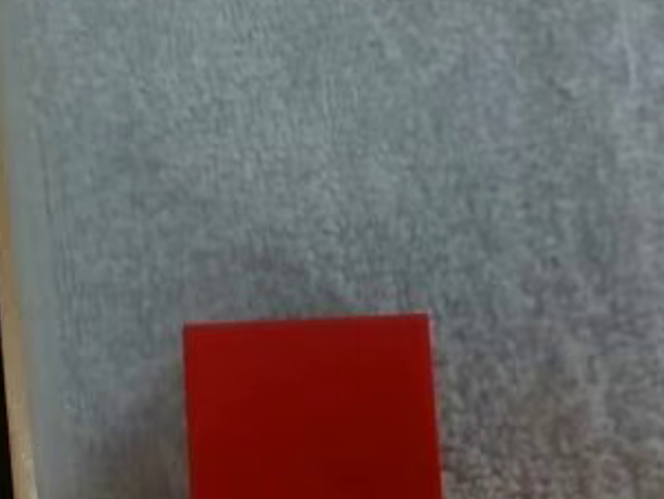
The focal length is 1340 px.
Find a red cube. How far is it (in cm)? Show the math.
Pixel: (309, 413)
Edge pixels: (189, 451), (436, 438)
Size in pixels = sqrt((436 - 189)^2 + (451 - 438)^2) = 247 px
Actual size: about 3.7 cm
Distance = focal length * actual size / size in pixels = 1340 * 3.7 / 247 = 20.1 cm
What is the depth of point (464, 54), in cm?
25.7
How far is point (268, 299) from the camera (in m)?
0.248
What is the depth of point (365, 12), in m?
0.258
